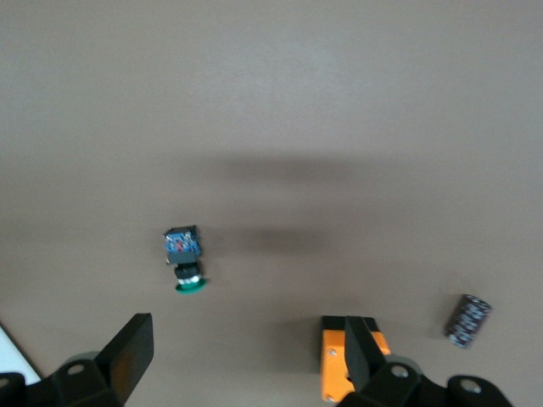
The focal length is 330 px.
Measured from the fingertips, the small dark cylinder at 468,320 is 35.6 cm away.
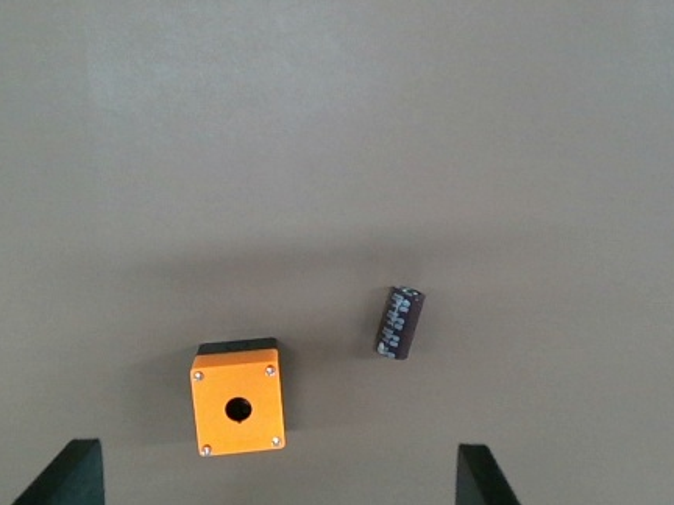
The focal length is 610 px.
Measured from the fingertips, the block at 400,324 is 38.1 cm away.
